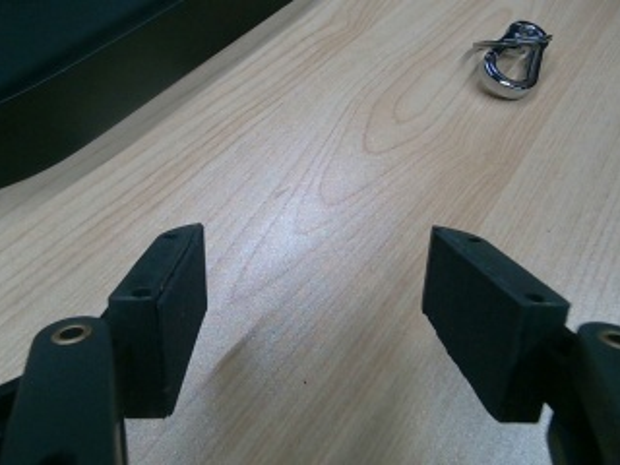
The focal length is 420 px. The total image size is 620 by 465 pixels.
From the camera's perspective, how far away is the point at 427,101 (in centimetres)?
17.7

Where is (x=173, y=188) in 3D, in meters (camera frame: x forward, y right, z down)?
(0.149, -0.050, -0.016)

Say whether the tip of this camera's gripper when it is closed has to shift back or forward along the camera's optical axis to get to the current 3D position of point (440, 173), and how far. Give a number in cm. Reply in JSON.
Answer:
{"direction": "forward", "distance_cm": 4.1}

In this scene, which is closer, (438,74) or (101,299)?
(101,299)

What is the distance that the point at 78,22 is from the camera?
0.21 metres

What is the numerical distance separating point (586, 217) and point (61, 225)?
177 mm

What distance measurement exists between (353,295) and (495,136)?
88 millimetres

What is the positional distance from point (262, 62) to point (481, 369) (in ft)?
0.53

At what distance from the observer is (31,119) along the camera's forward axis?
0.14 m

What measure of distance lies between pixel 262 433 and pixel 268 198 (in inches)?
2.97

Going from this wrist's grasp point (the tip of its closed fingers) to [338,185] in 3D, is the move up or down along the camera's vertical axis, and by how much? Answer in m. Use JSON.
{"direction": "up", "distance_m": 0.024}

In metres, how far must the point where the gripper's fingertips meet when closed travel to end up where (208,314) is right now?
0.04

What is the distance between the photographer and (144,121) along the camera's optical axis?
0.17m

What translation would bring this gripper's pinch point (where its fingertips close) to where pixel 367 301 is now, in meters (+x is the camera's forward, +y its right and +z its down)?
(0.013, 0.017, 0.013)

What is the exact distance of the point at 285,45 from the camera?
19.9 cm

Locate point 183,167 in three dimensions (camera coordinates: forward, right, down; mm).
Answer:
(155, -48, -24)

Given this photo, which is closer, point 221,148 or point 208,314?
point 208,314

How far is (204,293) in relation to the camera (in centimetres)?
9.9

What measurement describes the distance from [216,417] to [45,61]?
0.18 meters

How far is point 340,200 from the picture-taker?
147 millimetres

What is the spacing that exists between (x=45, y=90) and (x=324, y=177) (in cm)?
10.1

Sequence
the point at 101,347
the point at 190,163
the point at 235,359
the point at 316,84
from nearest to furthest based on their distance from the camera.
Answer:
the point at 101,347, the point at 235,359, the point at 190,163, the point at 316,84

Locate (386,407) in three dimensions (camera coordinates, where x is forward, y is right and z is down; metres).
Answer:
(0.110, 0.020, 0.045)

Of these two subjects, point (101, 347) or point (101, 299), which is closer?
point (101, 347)

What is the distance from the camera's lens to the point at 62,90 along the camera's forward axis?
0.462ft

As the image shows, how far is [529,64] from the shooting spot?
179 mm

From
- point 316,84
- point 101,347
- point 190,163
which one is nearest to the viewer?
point 101,347
